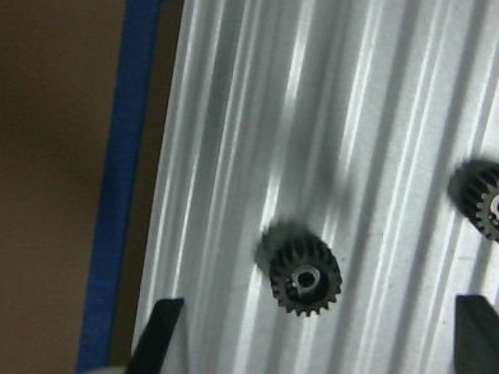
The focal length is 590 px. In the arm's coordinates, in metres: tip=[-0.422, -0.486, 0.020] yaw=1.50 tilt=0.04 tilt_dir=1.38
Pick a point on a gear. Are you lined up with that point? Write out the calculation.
Gear: at (304, 271)
Spot straight below the gripper: (312, 294)
Error right in the image: about -0.002 m
Error up in the image: about 0.006 m
Image right, in the arm's axes = (cos(yaw), sin(yaw)) = (cos(1.50), sin(1.50)) = (0.071, 0.997)
Image up, in the arm's axes = (-sin(yaw), cos(yaw)) = (-0.997, 0.071)
Move = error right * image right + error up * image up = -0.002 * (0.071, 0.997) + 0.006 * (-0.997, 0.071) = (-0.006, -0.002) m
Target = tip + move = (-0.422, -0.486) + (-0.006, -0.002) = (-0.428, -0.488) m
Distance to move = sqrt((-0.006)^2 + (-0.002)^2) = 0.006 m
Lined up (within 0.02 m)? 0.006 < 0.02, so yes
